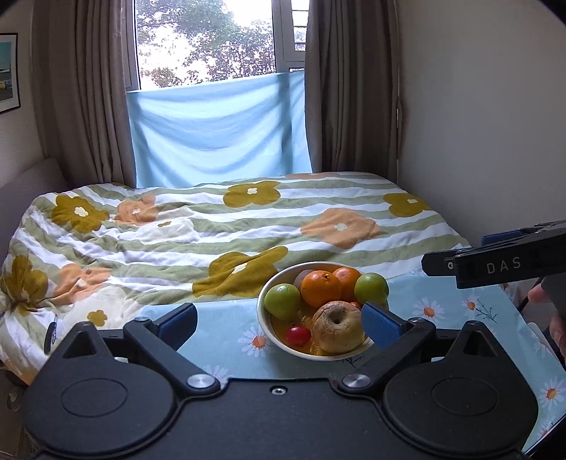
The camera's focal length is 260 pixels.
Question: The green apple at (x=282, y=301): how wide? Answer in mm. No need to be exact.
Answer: 50 millimeters.

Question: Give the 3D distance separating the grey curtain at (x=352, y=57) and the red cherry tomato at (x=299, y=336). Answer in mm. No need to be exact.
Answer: 1451 millimeters.

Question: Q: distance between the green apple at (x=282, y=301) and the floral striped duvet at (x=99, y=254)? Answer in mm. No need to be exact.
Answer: 877 millimeters.

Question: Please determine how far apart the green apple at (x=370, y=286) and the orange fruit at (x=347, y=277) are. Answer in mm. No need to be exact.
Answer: 48 millimeters.

